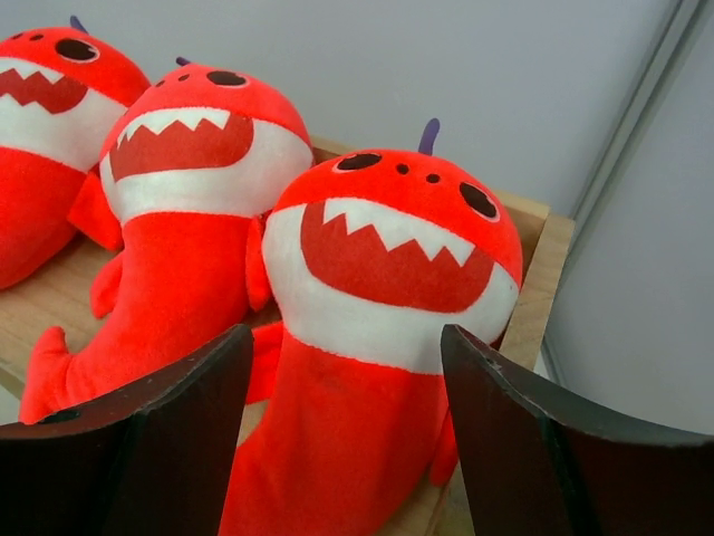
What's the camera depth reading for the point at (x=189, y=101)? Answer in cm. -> 21.3
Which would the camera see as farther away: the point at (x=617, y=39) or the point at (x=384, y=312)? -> point at (x=617, y=39)
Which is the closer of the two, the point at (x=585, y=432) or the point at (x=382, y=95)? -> point at (x=585, y=432)
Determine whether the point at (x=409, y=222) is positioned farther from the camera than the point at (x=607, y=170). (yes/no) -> No.
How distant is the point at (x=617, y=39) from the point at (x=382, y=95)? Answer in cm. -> 26.8
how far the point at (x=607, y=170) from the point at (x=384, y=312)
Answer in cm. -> 56.3
